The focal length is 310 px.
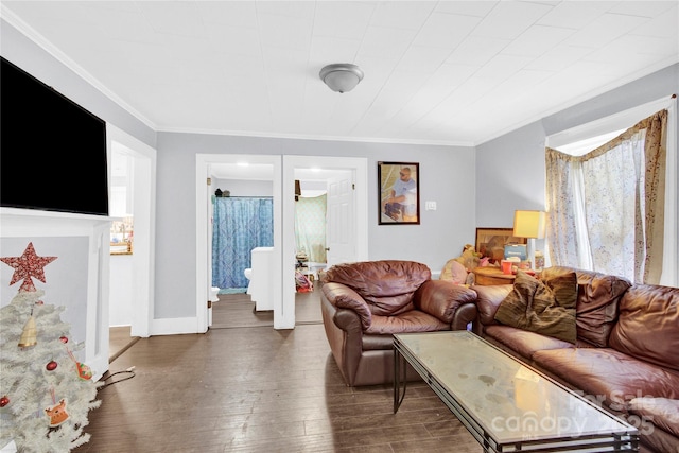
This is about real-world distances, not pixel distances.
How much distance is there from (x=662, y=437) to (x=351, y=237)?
332 cm

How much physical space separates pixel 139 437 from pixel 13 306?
103 cm

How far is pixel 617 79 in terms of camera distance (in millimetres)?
2512

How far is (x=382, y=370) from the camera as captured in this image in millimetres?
2404

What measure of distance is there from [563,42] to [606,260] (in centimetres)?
185

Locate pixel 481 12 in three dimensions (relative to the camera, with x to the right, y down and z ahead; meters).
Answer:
(0.79, -1.20, 1.73)

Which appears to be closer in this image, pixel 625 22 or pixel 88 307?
pixel 625 22

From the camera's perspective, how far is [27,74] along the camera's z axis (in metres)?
1.73

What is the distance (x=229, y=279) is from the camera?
627cm

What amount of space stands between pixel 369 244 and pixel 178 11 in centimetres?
315

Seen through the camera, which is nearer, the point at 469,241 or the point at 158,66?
the point at 158,66

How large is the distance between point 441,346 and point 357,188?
2.55 meters

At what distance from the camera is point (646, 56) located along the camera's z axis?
7.17ft

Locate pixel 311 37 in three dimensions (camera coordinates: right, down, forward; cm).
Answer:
(-18, -120, 196)

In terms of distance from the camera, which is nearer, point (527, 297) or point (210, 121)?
point (527, 297)

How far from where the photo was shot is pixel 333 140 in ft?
13.5

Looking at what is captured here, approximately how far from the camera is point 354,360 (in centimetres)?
237

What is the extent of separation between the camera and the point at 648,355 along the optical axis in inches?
74.1

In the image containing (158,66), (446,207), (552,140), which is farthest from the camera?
(446,207)

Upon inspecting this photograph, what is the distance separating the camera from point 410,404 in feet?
7.21

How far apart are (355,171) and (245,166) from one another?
253 centimetres

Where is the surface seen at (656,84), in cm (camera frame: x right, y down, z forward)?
(237, -107, 232)

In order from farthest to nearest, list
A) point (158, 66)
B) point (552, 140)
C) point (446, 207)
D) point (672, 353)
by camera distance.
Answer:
point (446, 207) > point (552, 140) > point (158, 66) > point (672, 353)
